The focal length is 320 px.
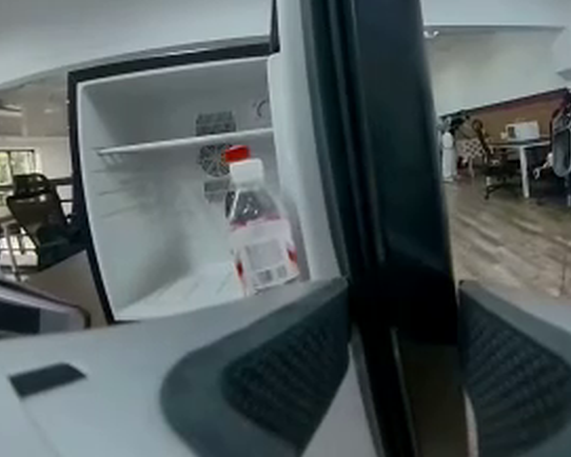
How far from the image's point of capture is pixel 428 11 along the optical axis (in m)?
2.499

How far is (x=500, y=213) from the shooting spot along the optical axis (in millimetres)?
3104

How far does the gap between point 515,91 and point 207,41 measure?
3.984 metres

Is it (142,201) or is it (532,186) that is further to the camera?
(532,186)

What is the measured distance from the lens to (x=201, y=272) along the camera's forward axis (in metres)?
0.794

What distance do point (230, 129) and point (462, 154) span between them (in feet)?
16.676

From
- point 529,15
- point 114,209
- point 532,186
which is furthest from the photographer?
point 532,186

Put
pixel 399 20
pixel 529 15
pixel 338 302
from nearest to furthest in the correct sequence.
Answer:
pixel 399 20 → pixel 338 302 → pixel 529 15

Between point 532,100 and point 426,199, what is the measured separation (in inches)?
183.14

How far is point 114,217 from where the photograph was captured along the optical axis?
0.642 m

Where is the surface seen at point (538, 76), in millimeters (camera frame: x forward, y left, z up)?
(2826, -3134, 1797)

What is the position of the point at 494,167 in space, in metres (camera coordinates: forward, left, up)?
(4.064, -3.099, 0.788)

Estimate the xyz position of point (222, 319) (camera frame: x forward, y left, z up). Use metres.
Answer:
(0.086, 0.016, -0.022)

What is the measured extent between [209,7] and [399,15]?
3612 mm

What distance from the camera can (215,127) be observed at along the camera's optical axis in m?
0.723

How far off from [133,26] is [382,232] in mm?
3956

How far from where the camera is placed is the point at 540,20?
223.6 centimetres

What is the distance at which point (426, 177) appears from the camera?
0.086 m

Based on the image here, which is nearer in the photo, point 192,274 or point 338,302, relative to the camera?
point 338,302

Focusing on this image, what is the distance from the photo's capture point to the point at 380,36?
0.075m

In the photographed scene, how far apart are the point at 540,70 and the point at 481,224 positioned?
2229mm

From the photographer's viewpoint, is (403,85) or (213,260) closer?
(403,85)

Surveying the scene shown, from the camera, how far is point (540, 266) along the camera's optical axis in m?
1.883
